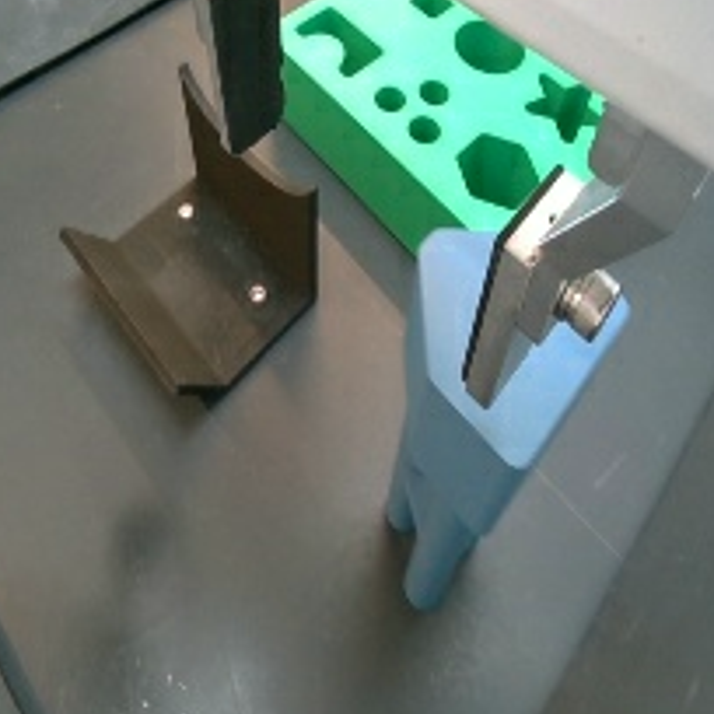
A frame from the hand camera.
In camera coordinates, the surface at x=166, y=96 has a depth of 17.1 in.
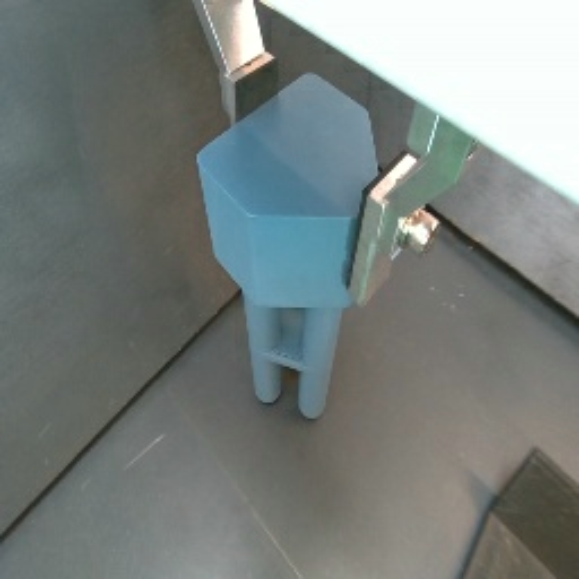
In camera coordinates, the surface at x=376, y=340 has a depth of 10.9 in.
